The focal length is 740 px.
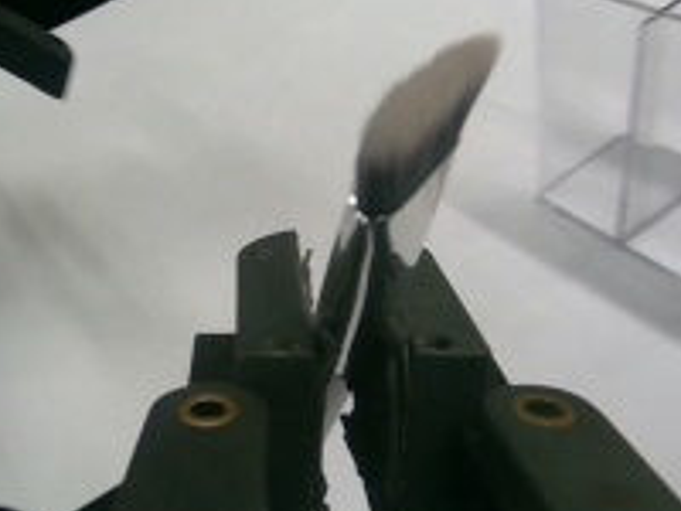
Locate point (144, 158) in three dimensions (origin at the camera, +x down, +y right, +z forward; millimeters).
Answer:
(-53, -107, 394)

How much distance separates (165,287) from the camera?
32.4cm

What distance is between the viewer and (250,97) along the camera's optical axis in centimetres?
41.7

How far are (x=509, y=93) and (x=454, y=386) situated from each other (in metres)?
0.320

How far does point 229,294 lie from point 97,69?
0.234 metres

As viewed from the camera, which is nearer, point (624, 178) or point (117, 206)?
point (624, 178)

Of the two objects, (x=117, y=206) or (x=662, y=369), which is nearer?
(x=662, y=369)

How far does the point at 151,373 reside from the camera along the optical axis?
0.292 metres

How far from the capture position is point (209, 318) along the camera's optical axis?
0.307m

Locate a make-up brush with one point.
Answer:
[423,131]

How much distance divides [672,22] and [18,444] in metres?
0.266

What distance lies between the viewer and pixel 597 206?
293 mm

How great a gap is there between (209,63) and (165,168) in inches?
3.91

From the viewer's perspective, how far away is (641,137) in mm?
252

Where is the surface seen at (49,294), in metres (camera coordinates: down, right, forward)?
(0.018, -0.137, 0.334)

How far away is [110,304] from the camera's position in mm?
323

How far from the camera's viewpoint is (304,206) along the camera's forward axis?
0.346m

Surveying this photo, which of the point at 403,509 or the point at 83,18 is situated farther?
the point at 83,18
